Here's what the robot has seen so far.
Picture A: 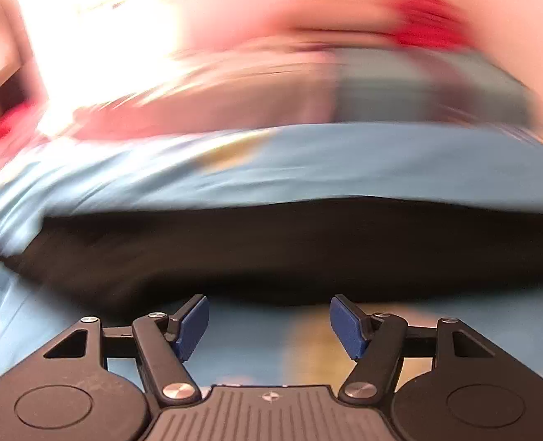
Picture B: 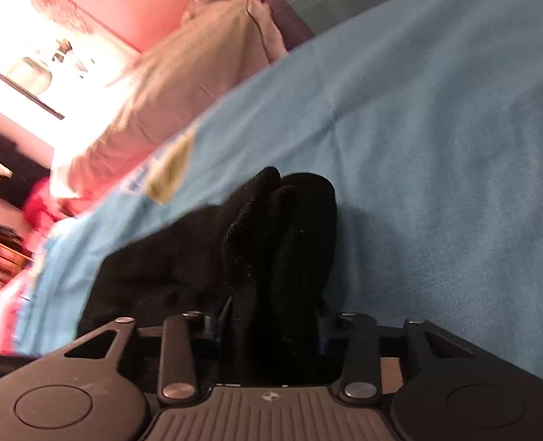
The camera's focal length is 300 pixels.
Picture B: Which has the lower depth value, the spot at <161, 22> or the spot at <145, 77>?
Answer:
spot at <145, 77>
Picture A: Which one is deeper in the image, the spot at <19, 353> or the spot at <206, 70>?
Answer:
spot at <206, 70>
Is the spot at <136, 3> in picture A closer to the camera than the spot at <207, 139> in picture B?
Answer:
No
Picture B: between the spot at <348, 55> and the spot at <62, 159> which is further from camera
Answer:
spot at <62, 159>
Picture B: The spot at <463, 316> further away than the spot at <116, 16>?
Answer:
No
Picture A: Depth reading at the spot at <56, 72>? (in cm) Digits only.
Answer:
170.5
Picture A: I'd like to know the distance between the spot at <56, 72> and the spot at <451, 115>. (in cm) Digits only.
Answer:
245.8
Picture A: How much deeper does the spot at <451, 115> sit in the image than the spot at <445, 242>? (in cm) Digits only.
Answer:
52.7
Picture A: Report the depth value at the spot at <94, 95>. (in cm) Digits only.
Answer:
102.4
